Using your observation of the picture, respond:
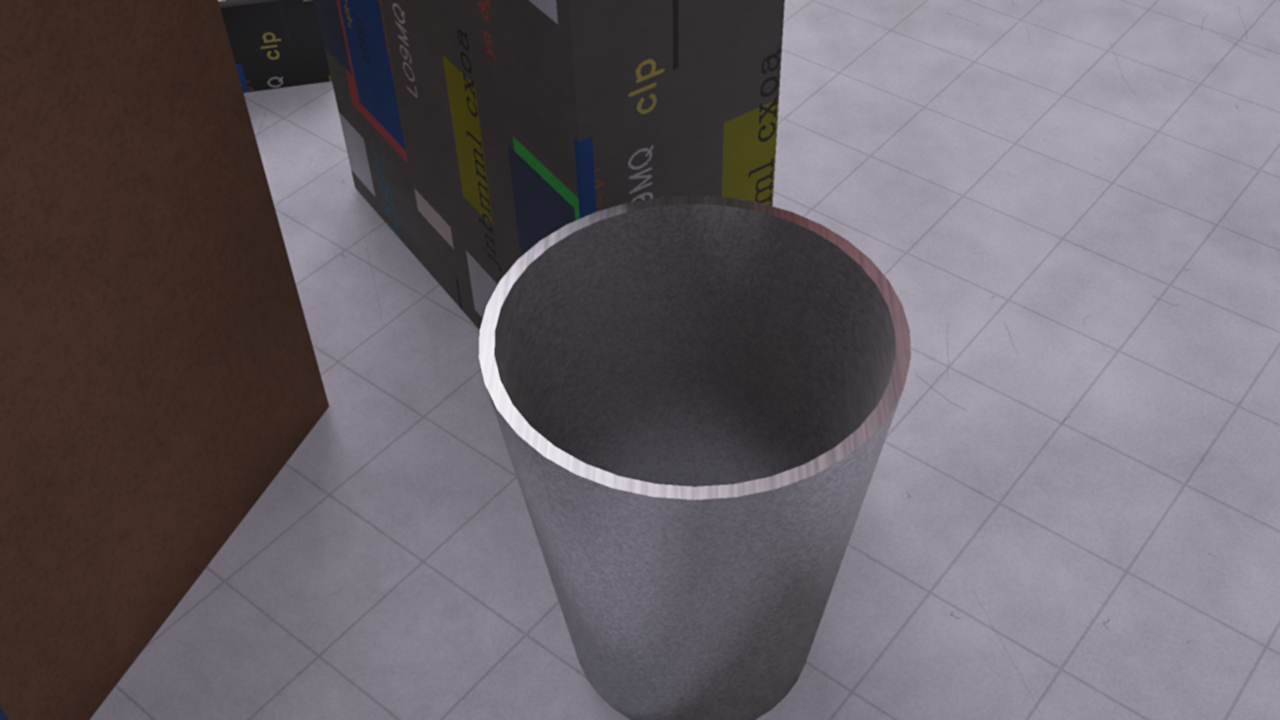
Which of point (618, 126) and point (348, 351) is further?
point (348, 351)

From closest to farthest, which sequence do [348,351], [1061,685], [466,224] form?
1. [1061,685]
2. [466,224]
3. [348,351]

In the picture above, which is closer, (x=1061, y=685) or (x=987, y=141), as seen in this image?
(x=1061, y=685)

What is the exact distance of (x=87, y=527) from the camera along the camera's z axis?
12.61 inches

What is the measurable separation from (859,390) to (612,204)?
0.08 meters

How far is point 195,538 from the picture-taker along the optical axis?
0.36 metres

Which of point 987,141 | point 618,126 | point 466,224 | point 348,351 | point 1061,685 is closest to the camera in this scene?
point 618,126

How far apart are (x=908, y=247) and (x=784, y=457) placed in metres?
0.14

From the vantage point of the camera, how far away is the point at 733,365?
0.33 metres

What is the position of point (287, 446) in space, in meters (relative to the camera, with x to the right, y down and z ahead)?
(-0.102, 0.025, 0.397)

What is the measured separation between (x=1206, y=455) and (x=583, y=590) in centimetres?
20.2

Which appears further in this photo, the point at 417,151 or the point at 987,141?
the point at 987,141

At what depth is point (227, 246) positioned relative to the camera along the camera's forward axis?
0.34 meters

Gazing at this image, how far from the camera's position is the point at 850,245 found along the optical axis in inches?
11.64

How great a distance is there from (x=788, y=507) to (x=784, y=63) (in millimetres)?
316

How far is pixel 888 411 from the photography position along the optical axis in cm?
26.2

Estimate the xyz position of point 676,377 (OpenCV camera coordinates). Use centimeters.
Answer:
(0.9, 0.4, 33.8)

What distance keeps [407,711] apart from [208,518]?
0.256ft

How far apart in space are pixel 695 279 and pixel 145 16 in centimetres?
13.4

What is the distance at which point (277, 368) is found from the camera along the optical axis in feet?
1.25

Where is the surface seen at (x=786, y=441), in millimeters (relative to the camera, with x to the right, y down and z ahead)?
(36, 20, 337)

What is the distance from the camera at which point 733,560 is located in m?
0.27

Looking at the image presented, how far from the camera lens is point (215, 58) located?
0.32 metres
